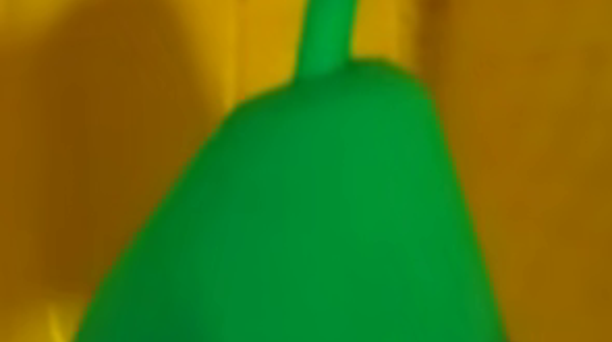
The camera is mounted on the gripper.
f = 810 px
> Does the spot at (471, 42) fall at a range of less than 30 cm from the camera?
Yep
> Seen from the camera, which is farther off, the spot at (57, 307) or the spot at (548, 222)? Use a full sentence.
Comparing the spot at (57, 307) with the spot at (548, 222), the object at greater depth is the spot at (57, 307).
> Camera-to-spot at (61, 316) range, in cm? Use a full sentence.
From the viewpoint of this photo, the spot at (61, 316) is 24.5 cm away.
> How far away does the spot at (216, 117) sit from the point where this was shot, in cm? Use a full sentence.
Relative to the camera, the spot at (216, 117) sits at a depth of 24.7 cm.
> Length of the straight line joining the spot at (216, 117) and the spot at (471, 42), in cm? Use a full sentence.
Taking depth into account, the spot at (216, 117) and the spot at (471, 42) are 8.1 cm apart.
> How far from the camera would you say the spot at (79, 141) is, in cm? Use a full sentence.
The spot at (79, 141) appears at a camera distance of 24.2 cm.
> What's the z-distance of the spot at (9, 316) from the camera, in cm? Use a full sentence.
The estimated depth of the spot at (9, 316) from the camera is 22.3 cm.
